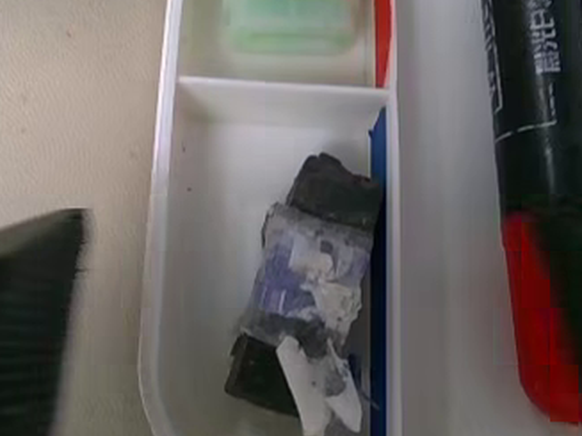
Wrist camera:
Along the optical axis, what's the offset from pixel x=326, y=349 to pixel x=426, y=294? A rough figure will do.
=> It's 2 cm deeper.
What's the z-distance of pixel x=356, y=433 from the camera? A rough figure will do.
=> 12 cm.
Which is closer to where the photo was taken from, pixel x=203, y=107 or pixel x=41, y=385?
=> Pixel x=41, y=385 is closer to the camera.
